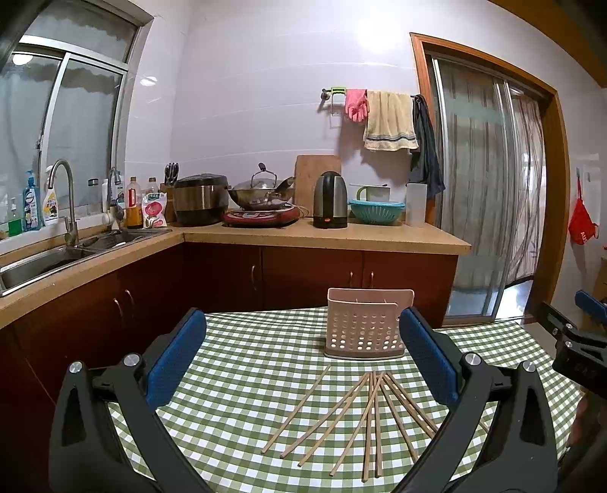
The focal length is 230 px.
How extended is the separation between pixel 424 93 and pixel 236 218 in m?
1.293

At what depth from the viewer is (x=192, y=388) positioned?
354 millimetres

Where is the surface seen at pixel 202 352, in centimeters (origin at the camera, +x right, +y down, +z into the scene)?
(-23.4, 24.9, 46.6)

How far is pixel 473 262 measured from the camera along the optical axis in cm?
147.8

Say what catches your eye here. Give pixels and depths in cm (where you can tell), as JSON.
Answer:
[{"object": "kettle", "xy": [330, 204], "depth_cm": 92.6}, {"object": "pink perforated utensil basket", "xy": [365, 328], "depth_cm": 43.9}, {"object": "green checked tablecloth", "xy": [247, 364], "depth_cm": 44.4}, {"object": "kitchen counter", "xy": [323, 235], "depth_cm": 82.9}, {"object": "sink", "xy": [46, 261]}]

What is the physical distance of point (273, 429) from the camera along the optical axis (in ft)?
0.932

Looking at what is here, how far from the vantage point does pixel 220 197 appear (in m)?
1.088

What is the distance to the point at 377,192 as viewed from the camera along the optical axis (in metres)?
1.091

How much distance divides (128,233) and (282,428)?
105.1 cm

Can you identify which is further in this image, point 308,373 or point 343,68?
point 343,68

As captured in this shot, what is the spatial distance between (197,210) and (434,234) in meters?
1.053

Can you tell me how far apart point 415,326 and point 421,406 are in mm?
372

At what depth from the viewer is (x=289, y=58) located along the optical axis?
1158 millimetres

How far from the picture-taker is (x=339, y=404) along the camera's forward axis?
1.105 ft

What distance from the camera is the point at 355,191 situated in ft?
3.674

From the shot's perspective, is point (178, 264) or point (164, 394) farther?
point (178, 264)

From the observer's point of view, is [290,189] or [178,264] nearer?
[178,264]

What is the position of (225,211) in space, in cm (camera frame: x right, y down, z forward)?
(-39.6, -17.4, 115.3)
